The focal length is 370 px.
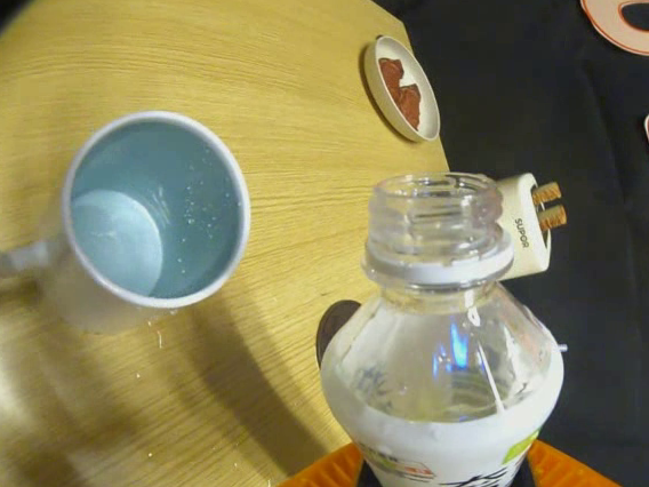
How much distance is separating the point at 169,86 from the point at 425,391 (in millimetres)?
294

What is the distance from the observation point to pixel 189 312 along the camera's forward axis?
0.235m

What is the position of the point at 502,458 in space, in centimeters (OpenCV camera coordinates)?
(3.9, 6.0, 6.9)

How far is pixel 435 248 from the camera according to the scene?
0.233 feet

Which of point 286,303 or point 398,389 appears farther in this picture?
point 286,303

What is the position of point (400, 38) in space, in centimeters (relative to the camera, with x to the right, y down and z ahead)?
(11.4, -50.3, 67.7)

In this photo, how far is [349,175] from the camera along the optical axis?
1.425ft

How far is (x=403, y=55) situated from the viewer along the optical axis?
1.938 ft

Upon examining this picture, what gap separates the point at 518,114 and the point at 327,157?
42.2 cm

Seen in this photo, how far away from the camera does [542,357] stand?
0.073 metres

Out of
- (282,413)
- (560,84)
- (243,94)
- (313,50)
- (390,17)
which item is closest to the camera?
(282,413)

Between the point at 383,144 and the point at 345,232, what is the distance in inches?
7.46

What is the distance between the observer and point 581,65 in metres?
0.499

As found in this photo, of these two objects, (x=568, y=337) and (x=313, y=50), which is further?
(x=568, y=337)

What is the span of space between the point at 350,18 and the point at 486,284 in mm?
620

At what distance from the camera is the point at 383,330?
8.2cm

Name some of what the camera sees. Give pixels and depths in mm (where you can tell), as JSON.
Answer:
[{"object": "worktop", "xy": [167, 7]}, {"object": "round coaster", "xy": [401, 87], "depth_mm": 570}, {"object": "bottle", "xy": [442, 361], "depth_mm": 73}]

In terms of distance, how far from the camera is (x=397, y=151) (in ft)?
1.779
